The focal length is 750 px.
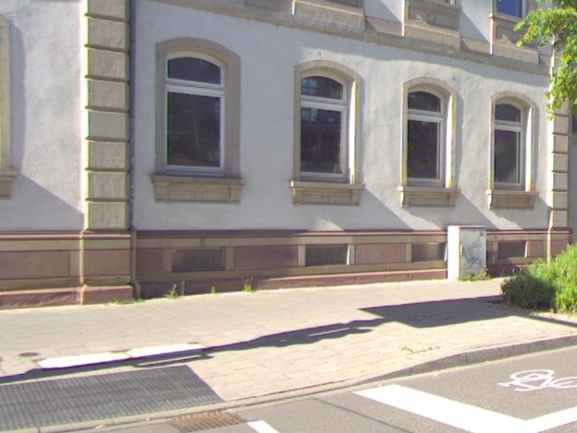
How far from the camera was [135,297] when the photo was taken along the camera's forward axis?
11.7 meters

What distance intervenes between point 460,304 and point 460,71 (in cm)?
603

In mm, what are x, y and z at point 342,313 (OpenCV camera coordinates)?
(752, 1261, 10161)

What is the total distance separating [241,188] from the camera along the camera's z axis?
1284 centimetres

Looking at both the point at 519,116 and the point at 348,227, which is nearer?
the point at 348,227

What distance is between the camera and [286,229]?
43.5 feet

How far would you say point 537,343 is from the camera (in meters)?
8.29

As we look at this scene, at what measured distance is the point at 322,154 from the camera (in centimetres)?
1382

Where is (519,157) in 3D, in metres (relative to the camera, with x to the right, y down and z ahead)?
(5.21, -1.29, 16.44)

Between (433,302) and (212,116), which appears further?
(212,116)

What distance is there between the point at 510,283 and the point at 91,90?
6.83 m

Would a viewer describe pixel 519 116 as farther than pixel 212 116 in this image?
Yes

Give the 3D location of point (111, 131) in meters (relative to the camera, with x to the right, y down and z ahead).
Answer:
(-2.49, -1.18, 11.59)

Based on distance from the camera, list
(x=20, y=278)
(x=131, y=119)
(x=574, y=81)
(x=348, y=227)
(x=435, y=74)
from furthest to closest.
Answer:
1. (x=435, y=74)
2. (x=348, y=227)
3. (x=574, y=81)
4. (x=131, y=119)
5. (x=20, y=278)

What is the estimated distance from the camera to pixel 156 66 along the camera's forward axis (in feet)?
40.0

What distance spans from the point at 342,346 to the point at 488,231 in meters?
8.40

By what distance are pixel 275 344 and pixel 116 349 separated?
166cm

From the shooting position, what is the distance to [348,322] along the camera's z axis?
9.34 meters

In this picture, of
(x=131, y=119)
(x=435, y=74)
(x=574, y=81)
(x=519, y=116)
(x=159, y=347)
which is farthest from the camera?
(x=519, y=116)

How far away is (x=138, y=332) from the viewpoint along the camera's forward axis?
9.24 meters

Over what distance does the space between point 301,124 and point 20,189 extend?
15.2 ft

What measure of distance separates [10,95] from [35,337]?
3697mm

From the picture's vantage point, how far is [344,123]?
14.0m
